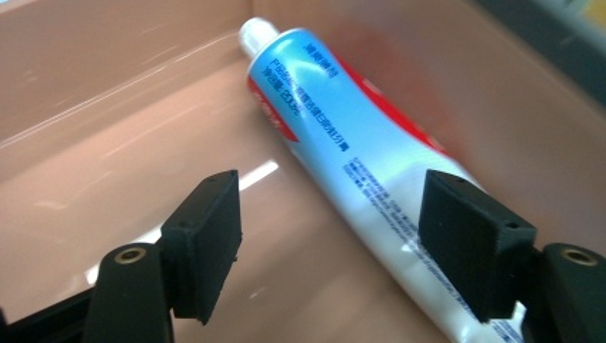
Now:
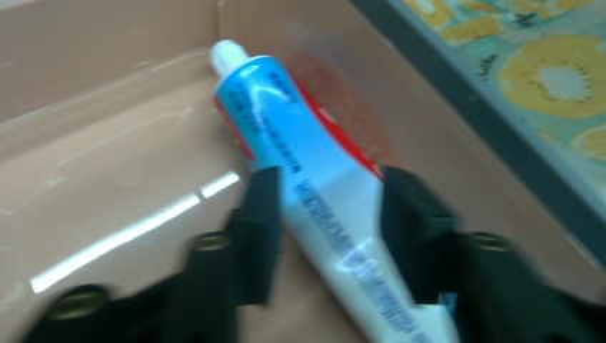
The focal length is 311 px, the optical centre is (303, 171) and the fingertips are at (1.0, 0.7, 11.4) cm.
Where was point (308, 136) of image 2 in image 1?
[352, 112]
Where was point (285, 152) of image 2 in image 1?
[330, 129]
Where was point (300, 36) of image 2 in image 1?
[343, 3]
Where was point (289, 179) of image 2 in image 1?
[336, 159]
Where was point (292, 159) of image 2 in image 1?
[337, 137]
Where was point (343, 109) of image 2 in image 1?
[392, 78]
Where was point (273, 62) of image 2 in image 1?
[306, 34]
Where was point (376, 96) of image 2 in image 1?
[434, 57]
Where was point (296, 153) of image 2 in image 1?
[341, 131]
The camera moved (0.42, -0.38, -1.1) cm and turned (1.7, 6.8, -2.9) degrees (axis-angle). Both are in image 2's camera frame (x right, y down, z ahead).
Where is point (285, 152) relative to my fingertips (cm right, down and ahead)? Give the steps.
In image 1: (330, 129)
Lens distortion: small
Without the rotation = (330, 129) rotated by (-1.7, -6.8, 2.9) degrees = (295, 139)
Disparity in y = 139 - 152 = -13 px
Pixels from centre = 139 - 171 = -32 px
Depth = (focal length * move down - pixels from centre * move ahead) / disparity = (311 * (-0.38) - (-32) * (-1.1)) / (-13) = (-118.18 - 35.2) / (-13) = -153.38 / (-13) = 11.8 cm
Right of the camera = (x - centre x) * depth / focal length = (285 - 303) * 11.8 / 311 = -0.7 cm
Down from the camera = (y - centre y) * depth / focal length = (152 - 171) * 11.8 / 311 = -0.7 cm
Offset = (right, down, depth) - fingertips = (-0.7, -0.7, 11.8) - (1.0, 0.7, 11.4) = (-1.7, -1.4, 0.4) cm
Between the fingers? maybe
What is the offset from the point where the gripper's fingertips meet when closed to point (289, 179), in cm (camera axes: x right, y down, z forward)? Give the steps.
In image 1: (336, 159)
Lens distortion: small
Without the rotation = (336, 159) rotated by (-1.7, -6.8, 2.9) degrees = (299, 169)
Disparity in x = 299 - 289 = 10 px
Pixels from centre = 299 - 303 = -4 px
Depth = (focal length * move right - pixels from centre * move ahead) / disparity = (311 * 0.42 - (-4) * (-1.1)) / 10 = (130.62 - 4.4) / 10 = 126.22 / 10 = 12.6 cm
Right of the camera = (x - centre x) * depth / focal length = (289 - 303) * 12.6 / 311 = -0.6 cm
Down from the camera = (y - centre y) * depth / focal length = (179 - 171) * 12.6 / 311 = 0.3 cm
Offset = (right, down, depth) - fingertips = (-0.6, 0.3, 12.6) - (1.0, 0.7, 11.4) = (-1.6, -0.4, 1.2) cm
Between the fingers? maybe
